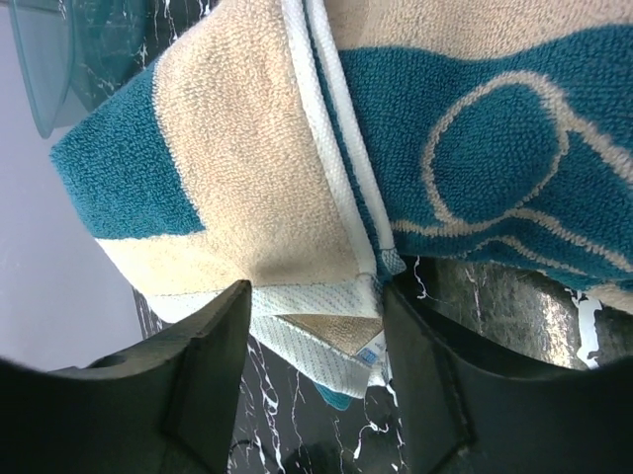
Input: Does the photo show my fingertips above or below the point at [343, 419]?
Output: above
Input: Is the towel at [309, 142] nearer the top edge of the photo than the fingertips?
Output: yes
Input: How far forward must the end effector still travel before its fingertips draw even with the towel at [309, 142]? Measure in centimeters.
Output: 1.1 centimetres
